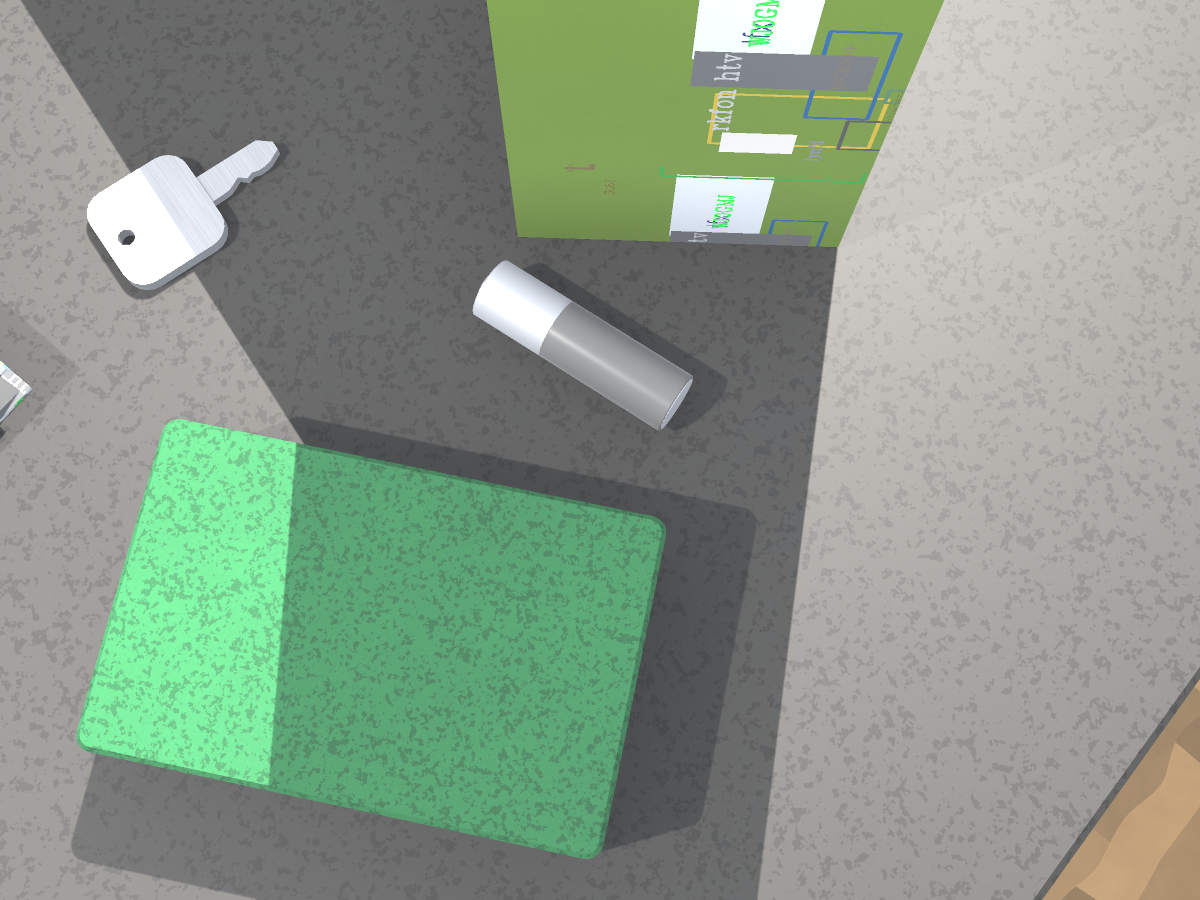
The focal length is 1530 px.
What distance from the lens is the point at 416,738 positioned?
0.980 ft

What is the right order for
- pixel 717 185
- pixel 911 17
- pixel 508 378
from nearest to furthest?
pixel 911 17 → pixel 717 185 → pixel 508 378

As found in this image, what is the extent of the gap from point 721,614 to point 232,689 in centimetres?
10.5

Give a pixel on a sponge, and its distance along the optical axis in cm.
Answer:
(377, 638), 30.3 cm

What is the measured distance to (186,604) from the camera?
0.305 meters

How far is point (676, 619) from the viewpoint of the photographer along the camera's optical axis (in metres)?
0.333

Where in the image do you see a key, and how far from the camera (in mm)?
(171,213), 350 mm

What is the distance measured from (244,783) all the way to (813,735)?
119mm

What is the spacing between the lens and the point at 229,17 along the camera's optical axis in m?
0.366

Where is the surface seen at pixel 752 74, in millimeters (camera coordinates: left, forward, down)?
(-27, 272, -67)

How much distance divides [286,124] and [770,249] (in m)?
0.118

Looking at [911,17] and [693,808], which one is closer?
[911,17]

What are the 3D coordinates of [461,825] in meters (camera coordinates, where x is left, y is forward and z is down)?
(0.027, 0.295, 0.073)

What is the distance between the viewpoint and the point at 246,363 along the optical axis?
34.6 cm

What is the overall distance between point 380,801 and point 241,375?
106 millimetres

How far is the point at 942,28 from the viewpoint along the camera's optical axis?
0.366m

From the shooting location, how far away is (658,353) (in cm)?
34.7

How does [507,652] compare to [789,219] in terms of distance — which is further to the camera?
[789,219]

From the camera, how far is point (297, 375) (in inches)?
13.60
